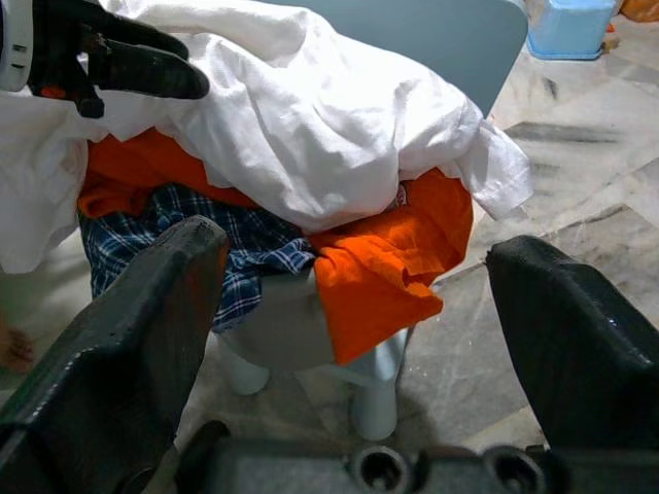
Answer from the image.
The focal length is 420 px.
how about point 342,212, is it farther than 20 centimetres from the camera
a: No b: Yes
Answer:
b
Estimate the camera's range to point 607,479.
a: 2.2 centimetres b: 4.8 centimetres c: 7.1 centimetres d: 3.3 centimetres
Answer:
b
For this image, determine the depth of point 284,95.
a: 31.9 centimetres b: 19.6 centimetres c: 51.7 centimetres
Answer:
a
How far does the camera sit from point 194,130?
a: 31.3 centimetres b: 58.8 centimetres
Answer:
a
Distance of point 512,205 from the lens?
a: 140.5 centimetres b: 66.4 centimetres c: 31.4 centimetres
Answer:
c
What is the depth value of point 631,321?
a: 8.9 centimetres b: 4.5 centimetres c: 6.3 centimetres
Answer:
c
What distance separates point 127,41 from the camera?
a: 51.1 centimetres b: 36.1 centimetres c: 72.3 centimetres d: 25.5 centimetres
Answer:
d
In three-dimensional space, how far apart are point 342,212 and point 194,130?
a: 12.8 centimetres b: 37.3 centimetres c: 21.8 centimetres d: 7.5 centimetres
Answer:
a
